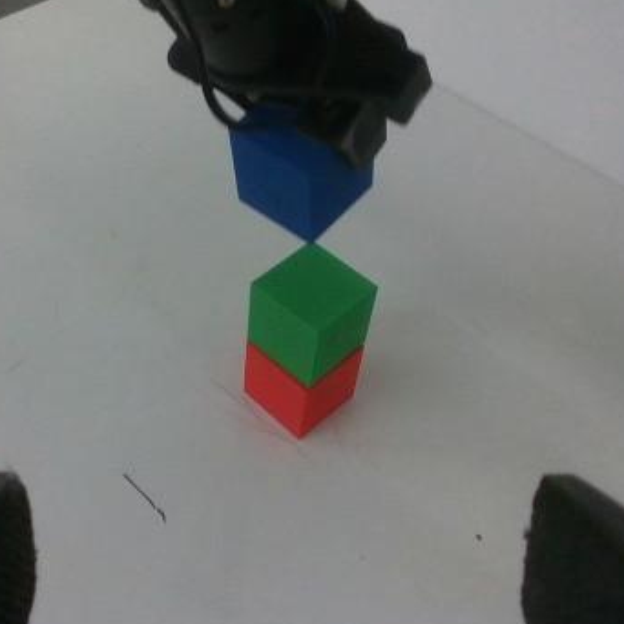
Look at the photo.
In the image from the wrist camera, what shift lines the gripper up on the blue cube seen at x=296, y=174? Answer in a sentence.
To center the blue cube seen at x=296, y=174 on the tool axis, the gripper moves 2.0 centimetres right and 0.1 centimetres up.
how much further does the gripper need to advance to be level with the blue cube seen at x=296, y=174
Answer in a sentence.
The fingertips would come level with the blue cube seen at x=296, y=174 after a forward move of 27.8 centimetres.
